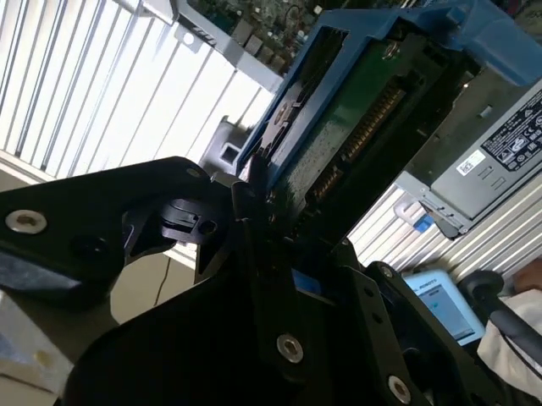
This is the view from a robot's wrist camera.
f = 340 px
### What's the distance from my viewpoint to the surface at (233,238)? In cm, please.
9.9

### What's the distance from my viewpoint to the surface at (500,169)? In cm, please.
32.9

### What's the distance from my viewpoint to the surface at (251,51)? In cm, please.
39.6

